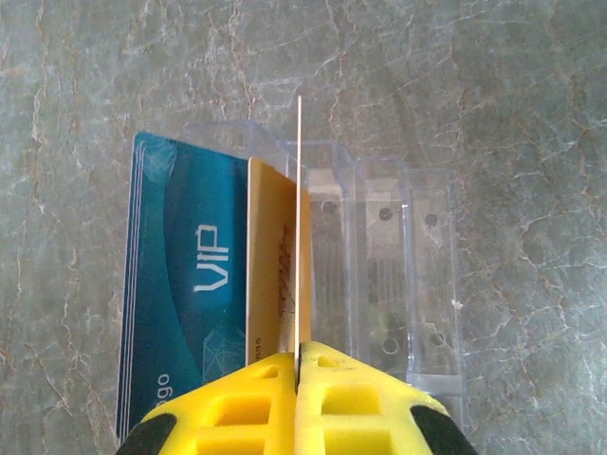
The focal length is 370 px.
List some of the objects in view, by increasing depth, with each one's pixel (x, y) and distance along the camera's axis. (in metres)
1. blue VIP card: [184, 317], 0.109 m
2. clear plastic card holder: [385, 291], 0.196 m

